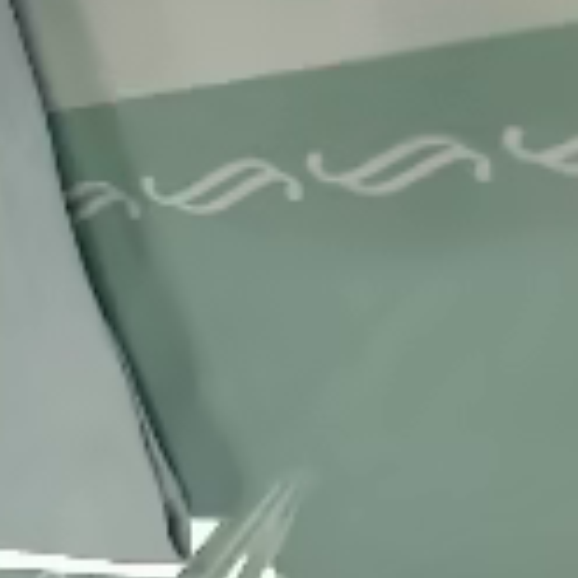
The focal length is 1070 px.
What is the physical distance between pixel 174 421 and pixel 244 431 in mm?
17

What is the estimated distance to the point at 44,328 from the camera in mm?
243

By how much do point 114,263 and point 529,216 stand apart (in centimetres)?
8.8

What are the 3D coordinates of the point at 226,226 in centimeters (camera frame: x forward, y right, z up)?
(21.6, -1.3, 1.2)

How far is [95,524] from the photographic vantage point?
10.22 inches

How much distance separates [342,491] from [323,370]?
29 mm

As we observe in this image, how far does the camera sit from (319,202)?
0.206 m

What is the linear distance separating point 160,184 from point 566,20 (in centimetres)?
8.2

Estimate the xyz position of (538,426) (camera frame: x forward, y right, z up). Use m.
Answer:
(0.204, 0.047, -0.026)

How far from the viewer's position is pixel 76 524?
262mm

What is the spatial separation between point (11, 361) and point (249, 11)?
103 mm

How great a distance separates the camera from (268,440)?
0.755 feet

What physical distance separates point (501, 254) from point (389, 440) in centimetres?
4.6

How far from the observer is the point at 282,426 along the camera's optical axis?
8.96 inches

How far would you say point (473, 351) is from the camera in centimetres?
20.4

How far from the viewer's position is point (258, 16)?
198 millimetres

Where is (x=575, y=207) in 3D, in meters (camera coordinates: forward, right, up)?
(0.188, 0.048, 0.013)

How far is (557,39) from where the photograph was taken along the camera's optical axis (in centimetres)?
18.0
